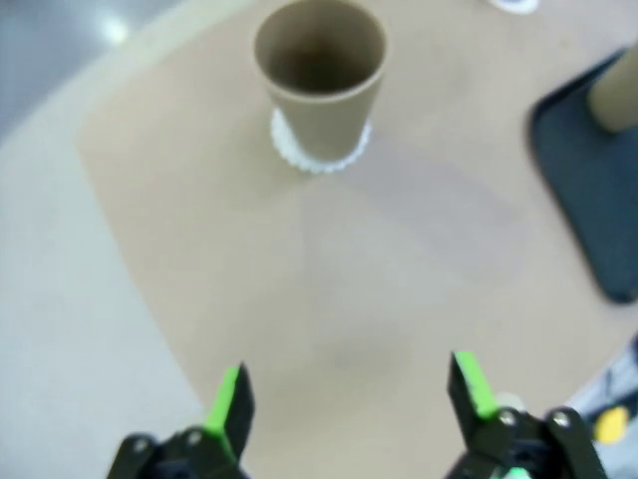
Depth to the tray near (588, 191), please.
13.1 in

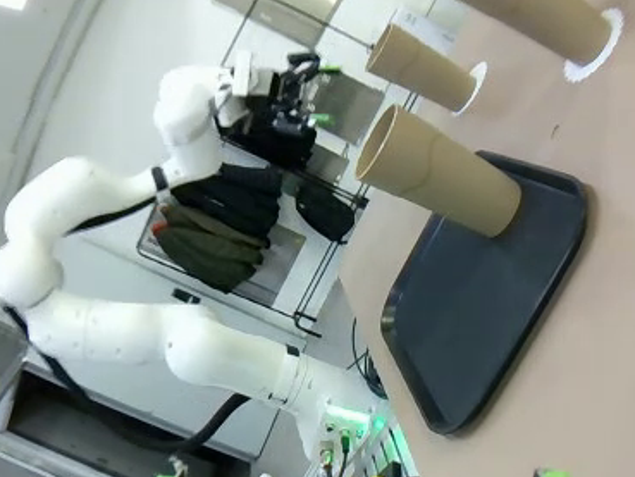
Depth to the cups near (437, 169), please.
23.2 in

